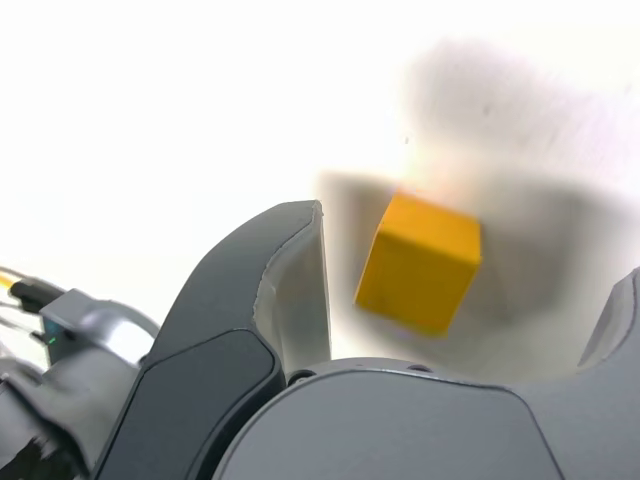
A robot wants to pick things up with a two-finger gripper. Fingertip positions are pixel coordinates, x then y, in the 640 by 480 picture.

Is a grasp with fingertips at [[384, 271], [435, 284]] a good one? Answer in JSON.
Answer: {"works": false, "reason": "too_narrow"}

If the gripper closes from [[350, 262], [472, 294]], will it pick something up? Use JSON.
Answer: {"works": true}

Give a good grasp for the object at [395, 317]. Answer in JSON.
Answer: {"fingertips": [[355, 228], [486, 275]]}

